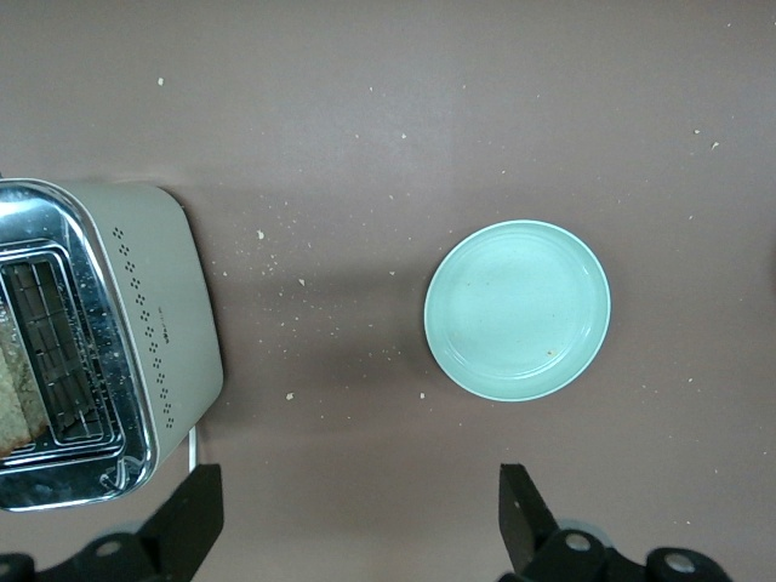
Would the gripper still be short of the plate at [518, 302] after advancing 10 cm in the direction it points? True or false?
true
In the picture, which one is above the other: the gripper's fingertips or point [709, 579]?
In the picture, the gripper's fingertips are above point [709, 579].
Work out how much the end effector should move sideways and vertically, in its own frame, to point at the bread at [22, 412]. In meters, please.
Go 0.26 m left and 0.04 m down.
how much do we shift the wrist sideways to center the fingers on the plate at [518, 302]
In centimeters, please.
That's 15 cm right.
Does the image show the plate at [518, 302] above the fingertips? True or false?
True.
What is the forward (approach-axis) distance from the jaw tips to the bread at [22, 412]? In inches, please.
Around 7 in to go.
